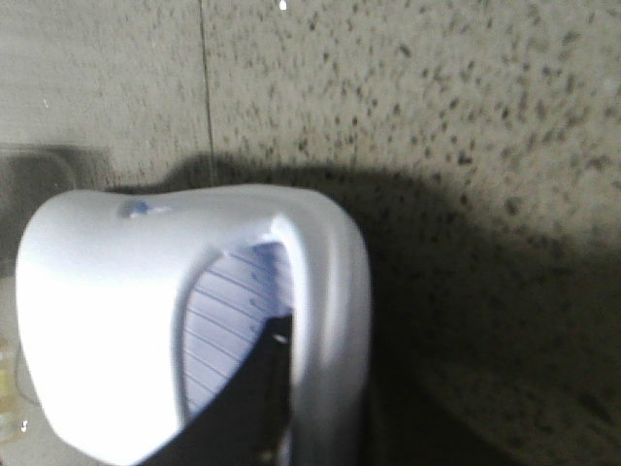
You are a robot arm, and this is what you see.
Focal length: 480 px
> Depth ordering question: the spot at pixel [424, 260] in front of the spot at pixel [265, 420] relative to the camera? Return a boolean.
false
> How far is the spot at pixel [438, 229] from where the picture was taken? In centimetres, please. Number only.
11.0
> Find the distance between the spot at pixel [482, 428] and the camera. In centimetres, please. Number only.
10.6
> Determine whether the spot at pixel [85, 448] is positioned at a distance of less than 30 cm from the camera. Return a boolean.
true
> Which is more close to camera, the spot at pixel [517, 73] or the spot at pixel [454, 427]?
spot at pixel [454, 427]
